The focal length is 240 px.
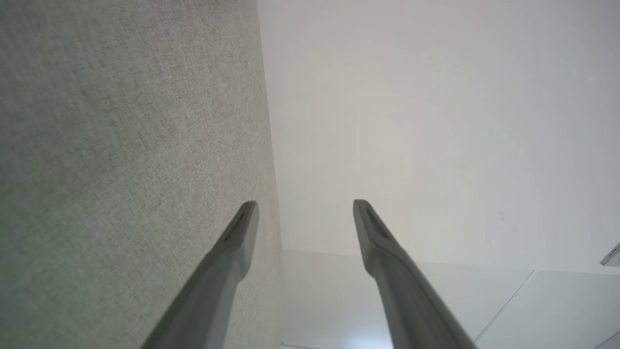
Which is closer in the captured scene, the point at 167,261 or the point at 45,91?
the point at 45,91

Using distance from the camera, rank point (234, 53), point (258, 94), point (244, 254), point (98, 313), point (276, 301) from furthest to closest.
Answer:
point (276, 301)
point (258, 94)
point (234, 53)
point (98, 313)
point (244, 254)

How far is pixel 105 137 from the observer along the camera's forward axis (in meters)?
0.112

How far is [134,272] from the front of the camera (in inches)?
5.13

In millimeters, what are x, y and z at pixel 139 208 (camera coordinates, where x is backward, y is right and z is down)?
(-131, -95, 23)

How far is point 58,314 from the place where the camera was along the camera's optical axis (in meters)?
0.095

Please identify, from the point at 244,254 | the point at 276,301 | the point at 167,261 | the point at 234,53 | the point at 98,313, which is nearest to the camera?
the point at 244,254

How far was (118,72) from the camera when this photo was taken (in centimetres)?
11.5

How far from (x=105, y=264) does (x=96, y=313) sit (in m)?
0.024

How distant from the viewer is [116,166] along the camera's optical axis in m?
0.118

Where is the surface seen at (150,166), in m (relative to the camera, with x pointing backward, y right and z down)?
(-0.138, -0.093, -0.001)

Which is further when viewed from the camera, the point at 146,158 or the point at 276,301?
the point at 276,301

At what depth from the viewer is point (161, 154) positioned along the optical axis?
14.5cm

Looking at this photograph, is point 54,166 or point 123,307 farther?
point 123,307

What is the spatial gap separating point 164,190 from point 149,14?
0.103 m

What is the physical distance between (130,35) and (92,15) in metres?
0.020

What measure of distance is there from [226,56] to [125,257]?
0.185m

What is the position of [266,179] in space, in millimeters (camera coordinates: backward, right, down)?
(-353, -62, 16)

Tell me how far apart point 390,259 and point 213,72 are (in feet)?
0.651

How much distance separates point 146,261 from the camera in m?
0.137

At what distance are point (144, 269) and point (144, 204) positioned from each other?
39 millimetres

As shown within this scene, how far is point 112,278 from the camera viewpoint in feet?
0.387

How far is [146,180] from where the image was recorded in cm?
13.5
